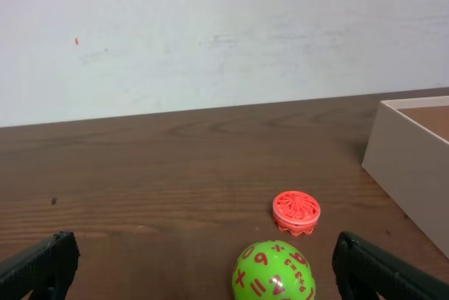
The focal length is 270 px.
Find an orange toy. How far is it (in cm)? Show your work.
Pixel: (295, 207)
Edges: (273, 213), (319, 213)
Apparent size = 319 - 273 = 46 px
Real size ≈ 5.0 cm
Depth = focal length · real size / apparent size = 270 · 5.0 / 46 = 29.3 cm
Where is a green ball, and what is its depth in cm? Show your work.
Pixel: (271, 276)
Edges: (234, 270), (310, 270)
Apparent size = 310 - 234 = 76 px
Real size ≈ 5.8 cm
Depth = focal length · real size / apparent size = 270 · 5.8 / 76 = 20.6 cm
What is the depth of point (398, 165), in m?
0.316
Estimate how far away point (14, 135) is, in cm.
57.3
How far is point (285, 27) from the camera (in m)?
0.525
